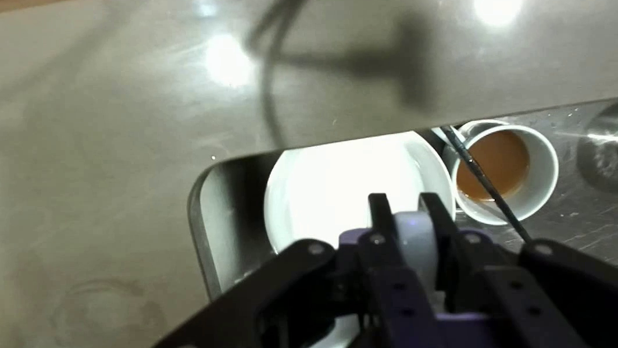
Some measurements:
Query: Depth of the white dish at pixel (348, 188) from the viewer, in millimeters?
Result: 361 millimeters
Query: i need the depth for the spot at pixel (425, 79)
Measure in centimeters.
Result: 22.0 centimeters
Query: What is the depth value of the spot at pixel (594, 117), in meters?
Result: 0.401 meters
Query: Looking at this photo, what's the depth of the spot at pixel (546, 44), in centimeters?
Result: 21.2 centimeters
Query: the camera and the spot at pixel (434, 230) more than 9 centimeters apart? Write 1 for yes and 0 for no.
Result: 1
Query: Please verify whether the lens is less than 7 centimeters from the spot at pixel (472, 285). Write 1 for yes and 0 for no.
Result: 0
